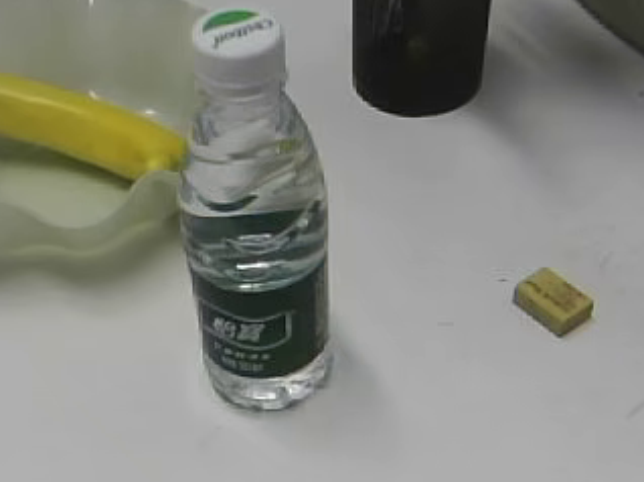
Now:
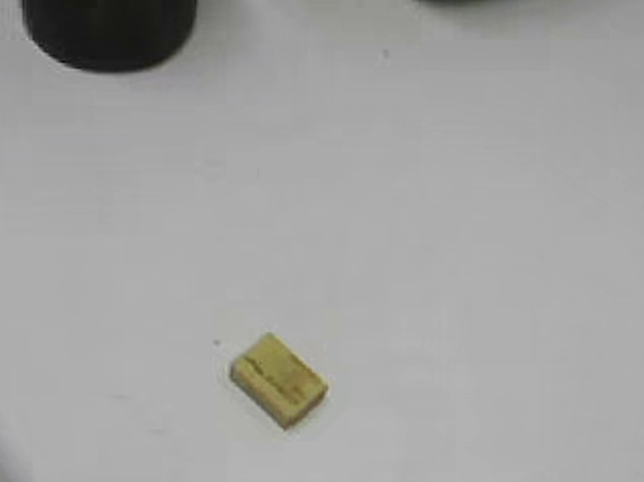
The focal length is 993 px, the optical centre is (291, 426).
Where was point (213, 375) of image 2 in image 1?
[499, 301]
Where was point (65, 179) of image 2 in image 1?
[386, 179]
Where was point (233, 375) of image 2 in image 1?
[517, 298]
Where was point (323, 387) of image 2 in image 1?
[590, 303]
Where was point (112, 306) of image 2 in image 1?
[422, 254]
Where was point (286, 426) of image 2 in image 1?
[561, 334]
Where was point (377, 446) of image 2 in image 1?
[635, 343]
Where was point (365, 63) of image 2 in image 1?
[617, 104]
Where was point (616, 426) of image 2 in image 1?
out of view
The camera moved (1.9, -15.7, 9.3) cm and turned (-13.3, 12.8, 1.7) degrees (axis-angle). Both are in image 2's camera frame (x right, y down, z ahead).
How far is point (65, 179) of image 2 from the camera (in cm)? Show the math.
In image 1: (386, 179)
Lens distortion: small
Corrected for the turn = (386, 179) rotated by (13.3, -12.8, -1.7) degrees = (149, -88)
Disparity in y = -88 - 179 = -267 px
Pixels from centre = -88 - 426 = -514 px
Depth = (focal length × move down - pixels from centre × move ahead) / disparity = (993 × (-15.7) - (-514) × 9.3) / (-267) = (-15590.1 - (-4780.2)) / (-267) = -10809.9 / (-267) = 40.5 cm
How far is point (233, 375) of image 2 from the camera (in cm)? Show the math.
In image 1: (517, 298)
Lens distortion: small
Corrected for the turn = (517, 298) rotated by (13.3, -12.8, -1.7) degrees = (289, 54)
Disparity in y = 54 - 375 = -321 px
Pixels from centre = 54 - 426 = -372 px
Depth = (focal length × move down - pixels from centre × move ahead) / disparity = (993 × (-15.7) - (-372) × 9.3) / (-321) = (-15590.1 - (-3459.6)) / (-321) = -12130.5 / (-321) = 37.8 cm
